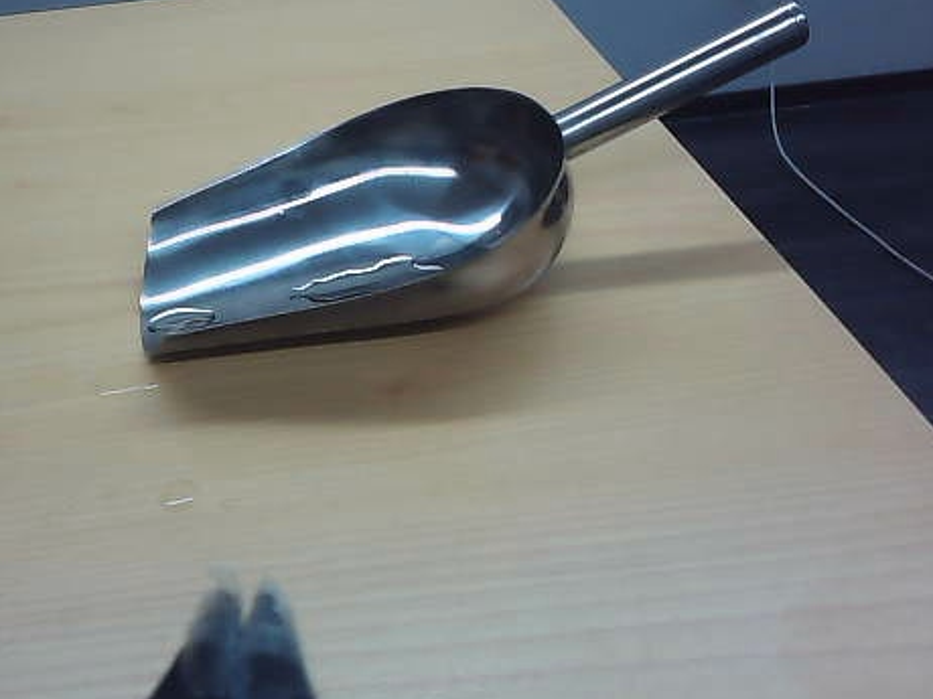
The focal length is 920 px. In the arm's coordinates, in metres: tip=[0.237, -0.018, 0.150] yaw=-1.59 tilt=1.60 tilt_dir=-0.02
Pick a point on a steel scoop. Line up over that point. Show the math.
Steel scoop: at (384, 217)
Spot straight below the gripper: below the picture
Gap right in the picture ~ 0.014 m
Gap up in the picture ~ 0.252 m
Picture right, in the arm's axes = (cos(yaw), sin(yaw)) = (cos(-1.59), sin(-1.59)) = (-0.019, -1.000)
Picture up, in the arm's axes = (-sin(yaw), cos(yaw)) = (1.000, -0.019)
Move = gap right * picture right + gap up * picture up = 0.014 * (-0.019, -1.000) + 0.252 * (1.000, -0.019) = (0.252, -0.019) m
New position = tip + move = (0.237, -0.018) + (0.252, -0.019) = (0.489, -0.037) m
Length of the move = sqrt(0.252**2 + (-0.019)**2) = 0.253 m
Lined up before moving (within 0.02 m)? 0.253 >= 0.02, so no
